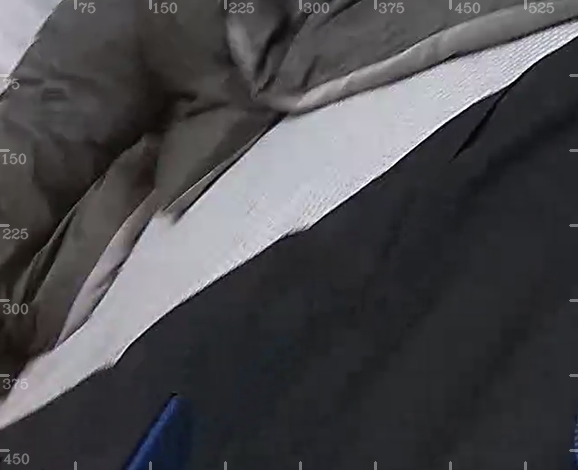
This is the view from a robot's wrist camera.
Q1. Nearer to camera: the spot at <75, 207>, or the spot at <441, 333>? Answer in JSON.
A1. {"value": "spot at <441, 333>"}

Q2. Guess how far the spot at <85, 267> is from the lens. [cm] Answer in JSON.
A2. {"value_cm": 73.5}

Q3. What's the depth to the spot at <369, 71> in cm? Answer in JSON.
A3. {"value_cm": 50.8}

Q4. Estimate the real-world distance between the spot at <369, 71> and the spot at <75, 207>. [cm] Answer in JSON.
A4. {"value_cm": 49.4}

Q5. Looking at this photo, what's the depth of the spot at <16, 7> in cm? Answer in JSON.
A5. {"value_cm": 166.7}

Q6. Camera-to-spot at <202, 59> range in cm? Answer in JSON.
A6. {"value_cm": 69.0}

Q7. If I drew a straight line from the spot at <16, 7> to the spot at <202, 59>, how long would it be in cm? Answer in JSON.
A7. {"value_cm": 144.4}

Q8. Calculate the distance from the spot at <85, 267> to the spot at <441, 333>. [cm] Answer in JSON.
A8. {"value_cm": 62.6}

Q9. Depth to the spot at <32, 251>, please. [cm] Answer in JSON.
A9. {"value_cm": 75.8}

